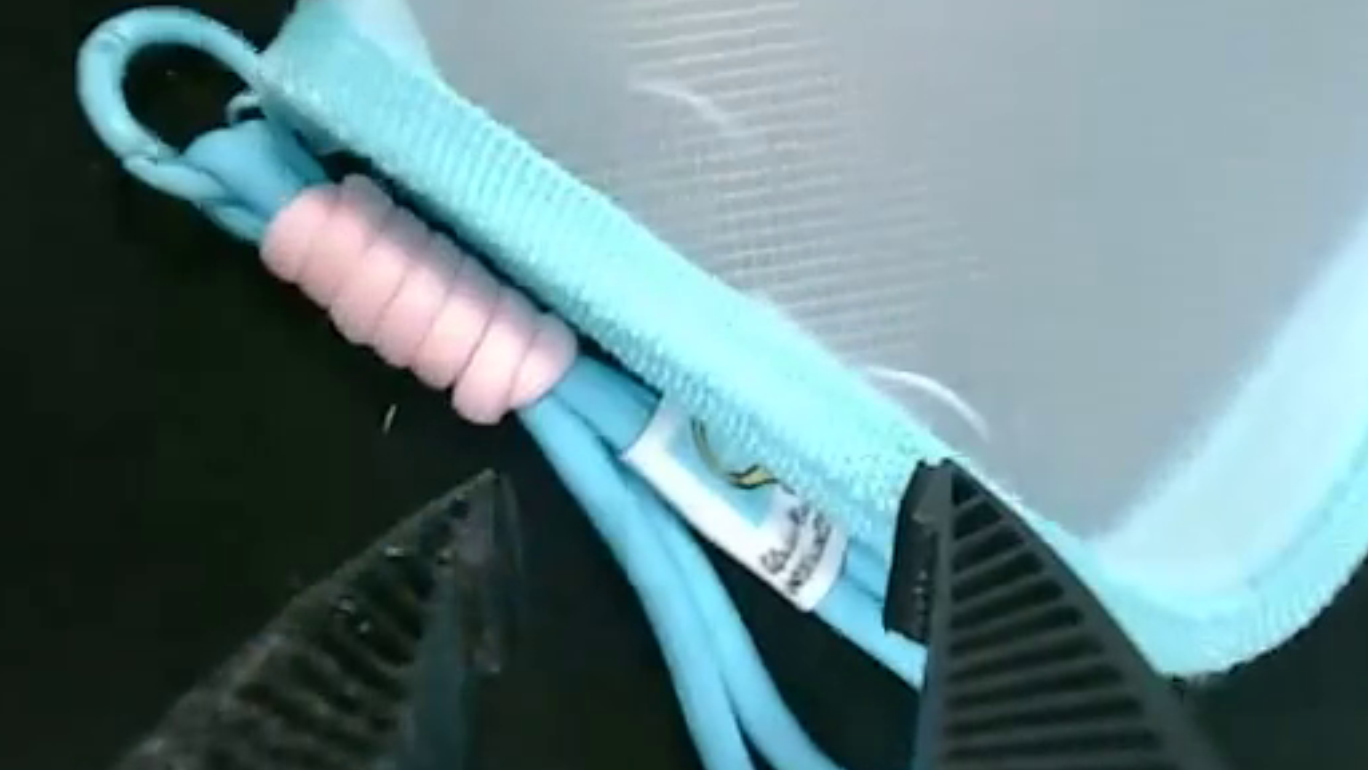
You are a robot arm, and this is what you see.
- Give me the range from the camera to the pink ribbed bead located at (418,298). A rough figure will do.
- Depth: 0.14 metres.
